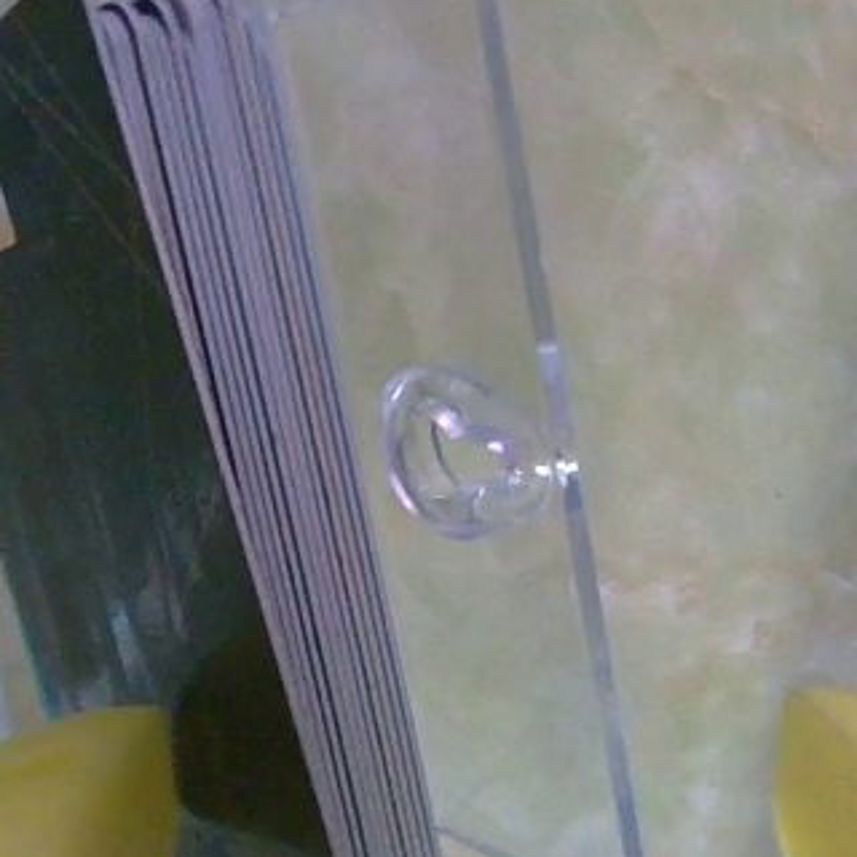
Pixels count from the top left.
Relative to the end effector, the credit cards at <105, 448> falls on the left.
